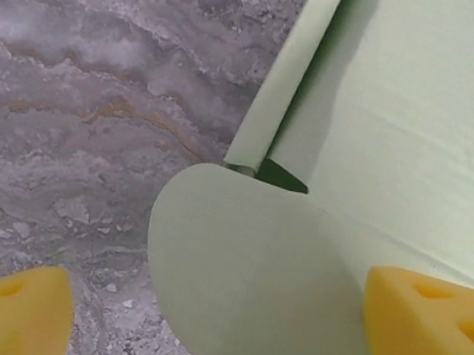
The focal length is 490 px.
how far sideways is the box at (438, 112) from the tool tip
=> right: 5.2cm
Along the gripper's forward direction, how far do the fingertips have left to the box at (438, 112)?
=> 3.3cm
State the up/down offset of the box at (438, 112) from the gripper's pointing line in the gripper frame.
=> up: 2.3cm
